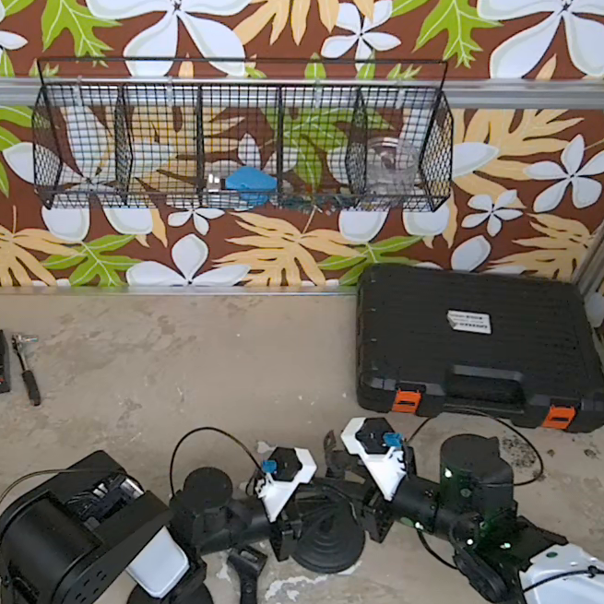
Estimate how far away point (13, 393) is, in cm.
108.3
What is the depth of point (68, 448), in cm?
102.9
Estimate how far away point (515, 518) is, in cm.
68.6
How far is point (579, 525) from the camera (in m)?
0.954
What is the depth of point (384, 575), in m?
0.904
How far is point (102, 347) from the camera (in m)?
1.158
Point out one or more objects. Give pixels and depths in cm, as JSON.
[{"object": "black plastic tool case", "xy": [467, 337], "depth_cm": 107.6}, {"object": "small ratchet screwdriver", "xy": [19, 342], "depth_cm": 113.5}]
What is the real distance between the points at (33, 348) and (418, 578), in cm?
70.9
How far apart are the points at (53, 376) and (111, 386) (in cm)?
9.7
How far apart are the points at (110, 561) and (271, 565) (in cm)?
41.9
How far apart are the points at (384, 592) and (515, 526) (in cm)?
25.4
